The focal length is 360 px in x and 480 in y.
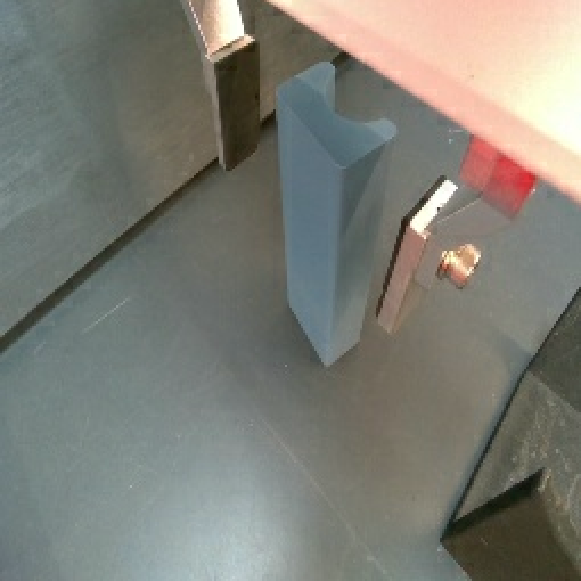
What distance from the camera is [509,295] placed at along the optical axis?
201 mm

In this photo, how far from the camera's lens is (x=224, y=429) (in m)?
0.173

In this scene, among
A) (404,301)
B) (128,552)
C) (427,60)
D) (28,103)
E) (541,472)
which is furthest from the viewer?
(28,103)

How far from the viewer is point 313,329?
0.180 m

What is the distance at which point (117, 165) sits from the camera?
0.704ft

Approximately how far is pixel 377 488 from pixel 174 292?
0.135 m

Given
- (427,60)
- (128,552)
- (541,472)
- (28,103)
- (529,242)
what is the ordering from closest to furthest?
(427,60) < (541,472) < (128,552) < (28,103) < (529,242)

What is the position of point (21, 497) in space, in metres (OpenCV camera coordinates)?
(-0.125, 0.072, 0.162)

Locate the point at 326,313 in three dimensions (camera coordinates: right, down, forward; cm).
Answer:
(1.6, 0.7, 15.5)

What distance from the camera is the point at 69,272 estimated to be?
0.671ft

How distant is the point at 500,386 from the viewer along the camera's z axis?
0.178 meters

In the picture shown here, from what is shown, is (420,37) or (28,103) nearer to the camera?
(420,37)

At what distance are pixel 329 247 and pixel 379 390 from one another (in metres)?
0.077

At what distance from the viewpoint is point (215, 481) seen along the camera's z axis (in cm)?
16.3

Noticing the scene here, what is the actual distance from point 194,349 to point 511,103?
0.166 meters

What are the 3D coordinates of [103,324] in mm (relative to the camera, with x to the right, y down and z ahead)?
(-106, 15, 200)

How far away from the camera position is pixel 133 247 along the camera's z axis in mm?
225

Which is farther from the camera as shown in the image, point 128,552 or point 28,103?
point 28,103

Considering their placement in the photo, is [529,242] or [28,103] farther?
[529,242]

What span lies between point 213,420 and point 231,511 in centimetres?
3.3

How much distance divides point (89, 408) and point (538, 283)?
0.819 feet

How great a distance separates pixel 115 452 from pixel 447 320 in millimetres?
178

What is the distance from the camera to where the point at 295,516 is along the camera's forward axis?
0.511ft
